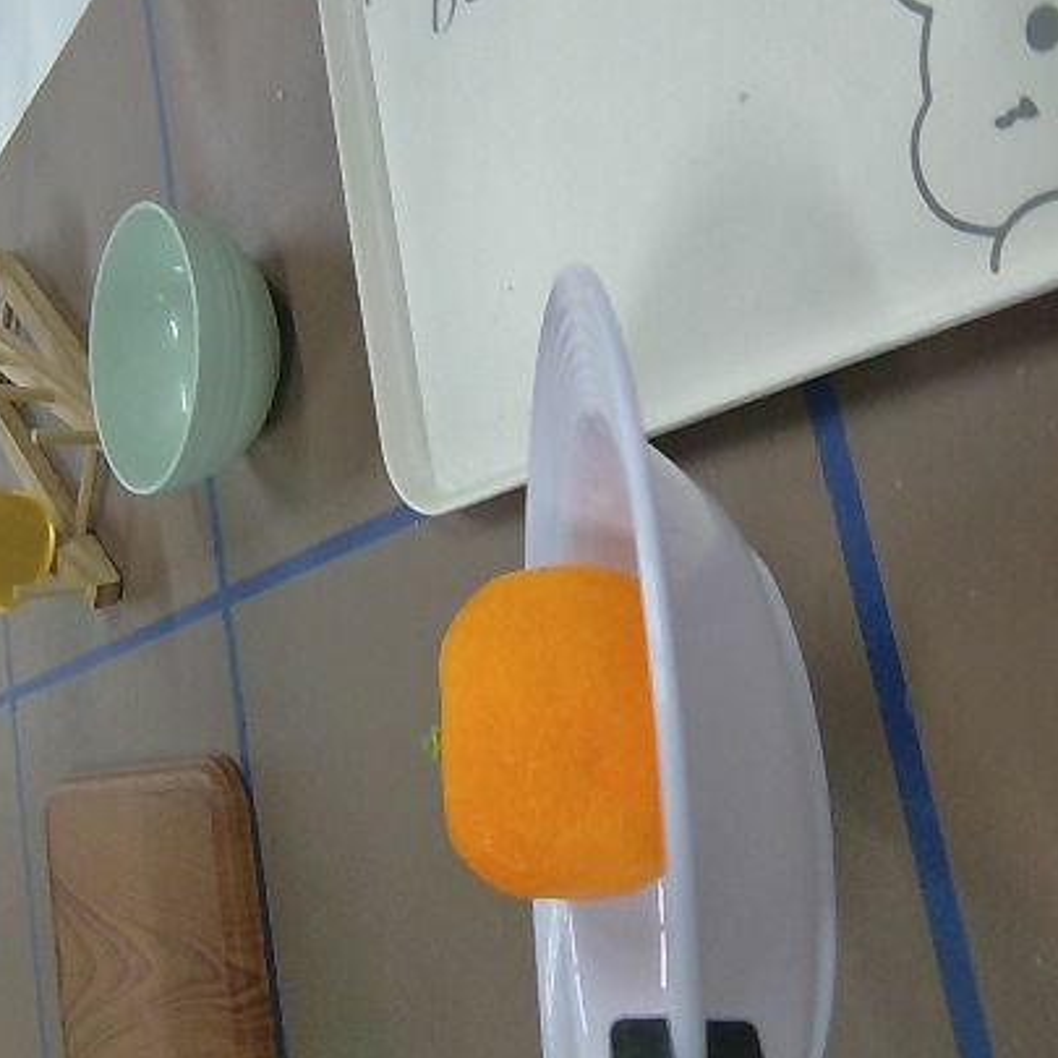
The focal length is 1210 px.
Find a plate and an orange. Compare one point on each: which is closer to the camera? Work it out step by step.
Plate: pixel (847, 82), depth ≈ 32.1 cm
Orange: pixel (544, 690), depth ≈ 20.7 cm
Comparison: 20.7 < 32.1
Closer to the camera: orange
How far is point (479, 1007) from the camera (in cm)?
45.6
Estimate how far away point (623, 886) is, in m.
0.204
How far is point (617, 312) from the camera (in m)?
0.391
